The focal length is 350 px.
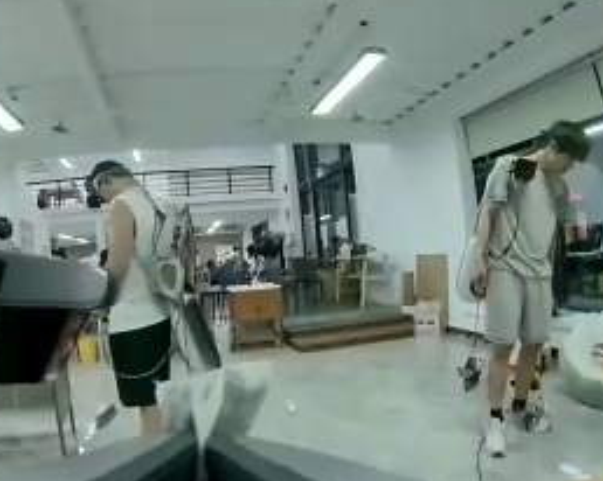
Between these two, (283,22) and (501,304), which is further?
(283,22)

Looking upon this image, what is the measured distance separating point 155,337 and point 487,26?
348.6cm

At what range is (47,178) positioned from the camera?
3919mm

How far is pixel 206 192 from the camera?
4.901 metres

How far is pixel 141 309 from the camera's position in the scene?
1.337m

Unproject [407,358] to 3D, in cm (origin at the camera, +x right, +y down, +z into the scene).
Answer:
(109.9, 116.1, 349.5)

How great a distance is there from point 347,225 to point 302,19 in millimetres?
3130

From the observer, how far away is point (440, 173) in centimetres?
438.1

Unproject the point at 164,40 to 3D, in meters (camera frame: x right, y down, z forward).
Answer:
(-0.983, -1.581, 2.409)

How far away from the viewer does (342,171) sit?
518.2 centimetres

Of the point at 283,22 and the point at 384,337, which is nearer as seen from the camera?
the point at 283,22

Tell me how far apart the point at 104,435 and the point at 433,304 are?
12.702 feet

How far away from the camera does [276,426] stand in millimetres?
2126

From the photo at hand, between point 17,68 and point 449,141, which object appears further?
point 449,141

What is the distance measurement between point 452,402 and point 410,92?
3.292 meters

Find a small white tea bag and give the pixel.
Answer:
(227, 395)

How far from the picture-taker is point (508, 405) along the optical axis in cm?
218.0

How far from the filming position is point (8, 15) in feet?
5.102
